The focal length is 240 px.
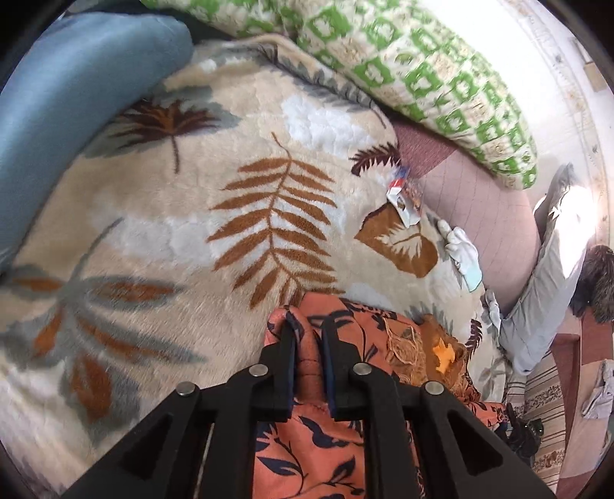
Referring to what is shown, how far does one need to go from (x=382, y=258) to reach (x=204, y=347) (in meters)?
0.20

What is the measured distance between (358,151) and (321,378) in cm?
27.5

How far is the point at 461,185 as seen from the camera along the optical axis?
33.0 centimetres

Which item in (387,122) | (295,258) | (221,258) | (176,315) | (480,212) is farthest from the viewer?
(480,212)

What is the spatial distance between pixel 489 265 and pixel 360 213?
0.39m

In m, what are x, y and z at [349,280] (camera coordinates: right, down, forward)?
(0.040, 0.016, 0.219)

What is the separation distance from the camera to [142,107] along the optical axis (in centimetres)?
13.4

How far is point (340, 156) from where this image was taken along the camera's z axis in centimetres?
25.4

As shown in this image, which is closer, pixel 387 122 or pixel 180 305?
pixel 180 305

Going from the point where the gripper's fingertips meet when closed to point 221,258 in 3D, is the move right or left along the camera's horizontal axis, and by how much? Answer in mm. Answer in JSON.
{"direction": "left", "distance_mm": 59}

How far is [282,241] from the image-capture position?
0.18 m

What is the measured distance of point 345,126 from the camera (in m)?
0.25

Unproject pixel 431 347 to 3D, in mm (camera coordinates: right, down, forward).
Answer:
(152, 101, 246)

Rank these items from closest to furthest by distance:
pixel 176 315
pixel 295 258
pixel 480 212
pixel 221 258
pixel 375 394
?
pixel 375 394 → pixel 176 315 → pixel 221 258 → pixel 295 258 → pixel 480 212

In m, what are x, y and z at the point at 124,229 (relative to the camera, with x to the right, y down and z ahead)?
(-0.121, -0.023, 0.122)

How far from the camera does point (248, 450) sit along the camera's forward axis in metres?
0.04

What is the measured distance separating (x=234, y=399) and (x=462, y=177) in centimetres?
43.5

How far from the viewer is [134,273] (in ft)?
0.40

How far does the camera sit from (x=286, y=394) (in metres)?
0.07

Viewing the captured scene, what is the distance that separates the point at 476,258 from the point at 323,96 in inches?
16.23

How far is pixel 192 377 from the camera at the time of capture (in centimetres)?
12.4

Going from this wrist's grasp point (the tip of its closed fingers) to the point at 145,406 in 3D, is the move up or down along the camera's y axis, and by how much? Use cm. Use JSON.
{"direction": "down", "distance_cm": 5.3}

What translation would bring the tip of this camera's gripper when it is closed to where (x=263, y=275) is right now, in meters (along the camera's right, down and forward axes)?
(-0.031, -0.027, 0.038)

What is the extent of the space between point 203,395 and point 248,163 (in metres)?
0.18

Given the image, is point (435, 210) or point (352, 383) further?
point (435, 210)

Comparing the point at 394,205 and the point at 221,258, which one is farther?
the point at 394,205

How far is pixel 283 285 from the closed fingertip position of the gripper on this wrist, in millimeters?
52
